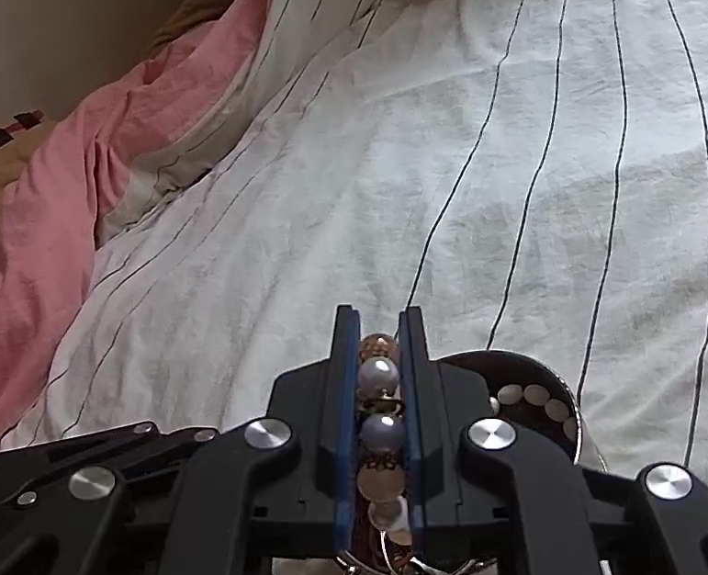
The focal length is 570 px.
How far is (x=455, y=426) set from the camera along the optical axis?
89 millimetres

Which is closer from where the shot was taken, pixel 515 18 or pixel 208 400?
pixel 208 400

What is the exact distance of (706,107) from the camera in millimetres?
293

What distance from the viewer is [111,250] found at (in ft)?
1.814

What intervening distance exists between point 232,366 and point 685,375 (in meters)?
0.237

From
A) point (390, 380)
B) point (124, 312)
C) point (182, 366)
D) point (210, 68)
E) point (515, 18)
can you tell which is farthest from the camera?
point (210, 68)

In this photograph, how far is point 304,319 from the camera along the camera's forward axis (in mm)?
327

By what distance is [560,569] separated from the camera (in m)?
0.057

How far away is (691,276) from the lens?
220 millimetres

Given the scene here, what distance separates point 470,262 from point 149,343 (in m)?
0.230

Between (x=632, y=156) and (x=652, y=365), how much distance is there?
143 mm

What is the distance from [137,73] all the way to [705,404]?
70.3cm

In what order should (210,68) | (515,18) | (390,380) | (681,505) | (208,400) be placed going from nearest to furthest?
(681,505)
(390,380)
(208,400)
(515,18)
(210,68)

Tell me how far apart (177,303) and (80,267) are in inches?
5.76

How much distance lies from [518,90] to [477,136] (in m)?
0.061

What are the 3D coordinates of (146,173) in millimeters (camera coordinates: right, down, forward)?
(-234, -122, 596)

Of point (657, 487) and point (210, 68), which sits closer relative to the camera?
point (657, 487)

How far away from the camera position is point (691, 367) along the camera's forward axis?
193 mm

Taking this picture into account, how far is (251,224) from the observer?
44.8 centimetres

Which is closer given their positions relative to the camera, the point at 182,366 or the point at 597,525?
the point at 597,525

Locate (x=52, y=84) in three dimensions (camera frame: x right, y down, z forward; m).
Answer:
(-0.533, -0.332, 0.840)

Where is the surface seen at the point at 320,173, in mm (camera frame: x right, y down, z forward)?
(-28, -96, 472)

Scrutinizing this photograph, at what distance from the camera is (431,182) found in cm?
37.7
